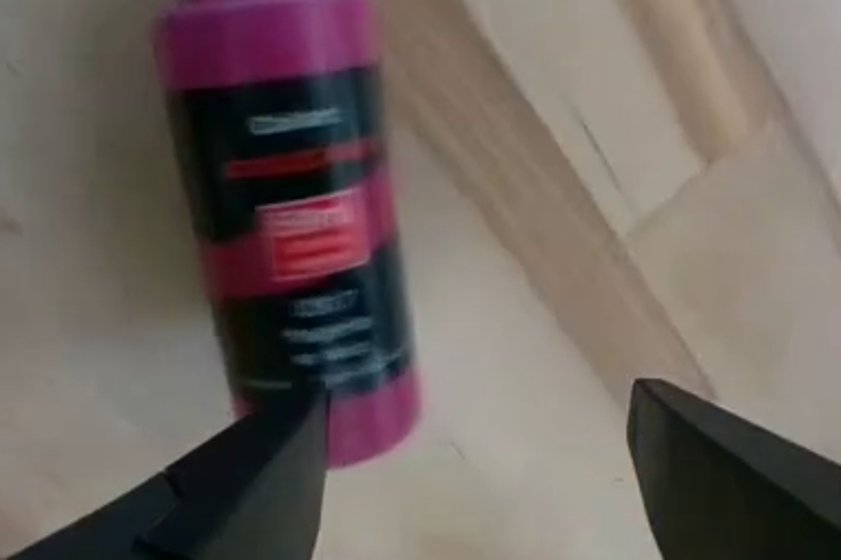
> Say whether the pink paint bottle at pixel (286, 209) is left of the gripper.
Yes.
